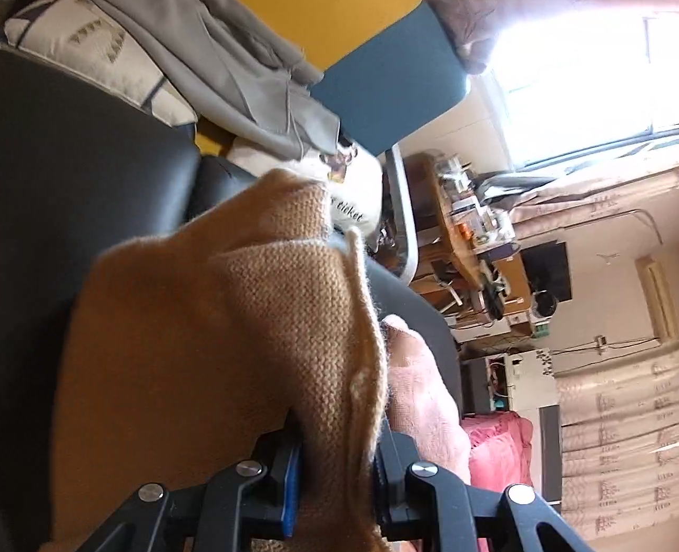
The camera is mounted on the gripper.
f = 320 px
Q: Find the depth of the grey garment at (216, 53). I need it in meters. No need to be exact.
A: 0.52
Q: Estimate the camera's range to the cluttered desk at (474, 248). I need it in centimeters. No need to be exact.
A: 157
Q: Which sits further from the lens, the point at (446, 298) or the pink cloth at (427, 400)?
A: point at (446, 298)
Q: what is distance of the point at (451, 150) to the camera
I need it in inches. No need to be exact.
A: 55
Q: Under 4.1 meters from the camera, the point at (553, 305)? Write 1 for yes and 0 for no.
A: 1
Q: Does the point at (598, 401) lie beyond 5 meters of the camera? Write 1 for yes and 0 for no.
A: 0
